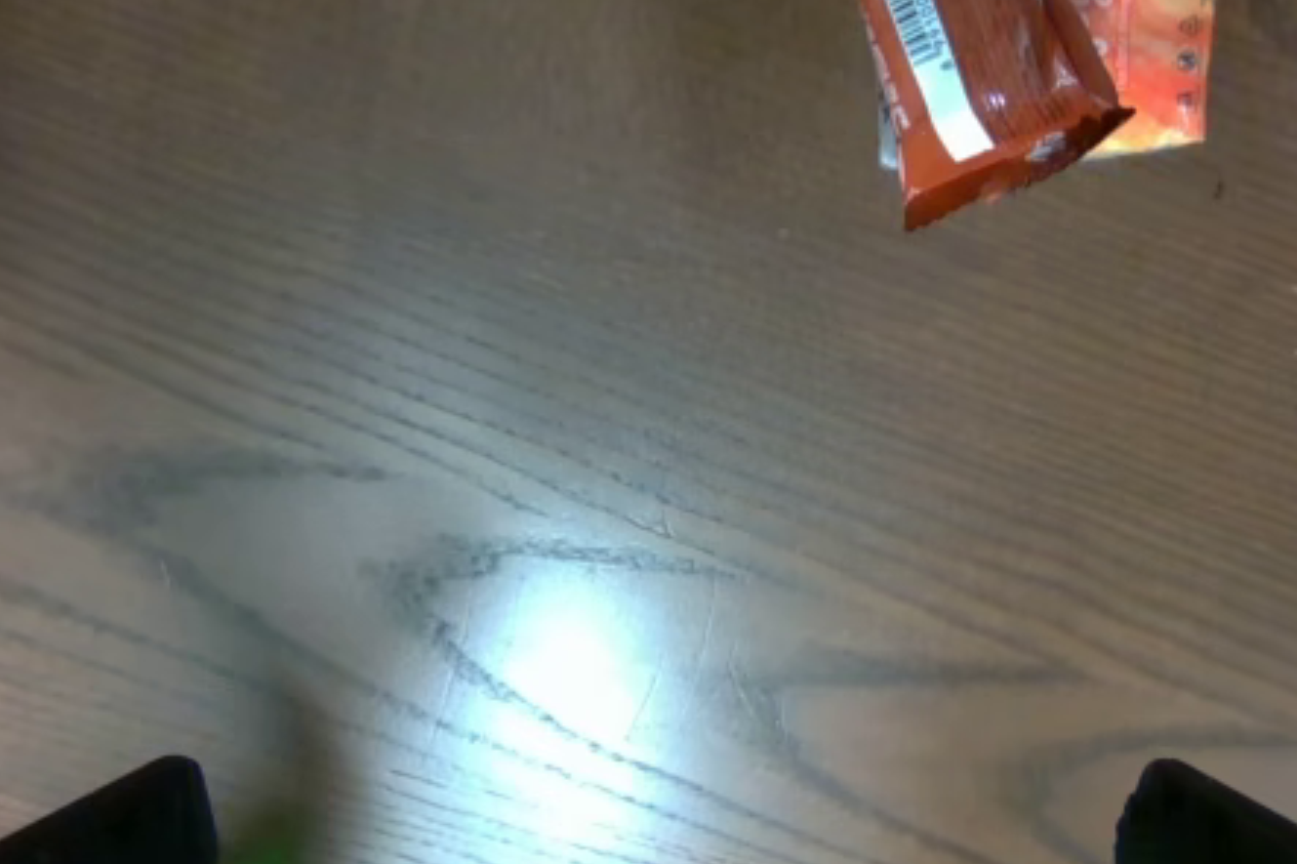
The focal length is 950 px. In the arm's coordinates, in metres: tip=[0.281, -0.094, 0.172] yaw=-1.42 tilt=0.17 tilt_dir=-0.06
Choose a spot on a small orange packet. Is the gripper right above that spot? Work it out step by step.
Small orange packet: at (1002, 106)
Where the gripper would land: (637, 410)
Gap right in the image ≈ 0.077 m
Gap up in the image ≈ 0.078 m
Image right, in the arm's axes = (cos(yaw), sin(yaw)) = (cos(-1.42), sin(-1.42)) = (0.150, -0.989)
Image up, in the arm's axes = (-sin(yaw), cos(yaw)) = (0.989, 0.150)
Move = gap right · image right + gap up · image up = 0.077 · (0.150, -0.989) + 0.078 · (0.989, 0.150) = (0.089, -0.064) m
Target = tip + move = (0.281, -0.094) + (0.089, -0.064) = (0.370, -0.158) m
Distance to move = √(0.089² + (-0.064)²) = 0.110 m
Lined up (within 0.02 m)? 0.110 ≥ 0.02, so no
